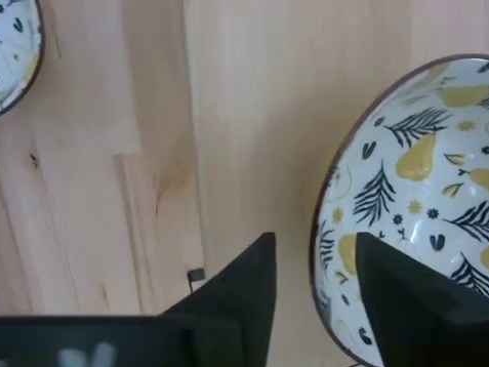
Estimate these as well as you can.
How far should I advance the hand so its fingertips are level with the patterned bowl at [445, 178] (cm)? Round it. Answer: 5 centimeters more.
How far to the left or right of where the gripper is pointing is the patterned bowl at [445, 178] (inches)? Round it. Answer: 3 inches to the right to line up with the patterned bowl at [445, 178].
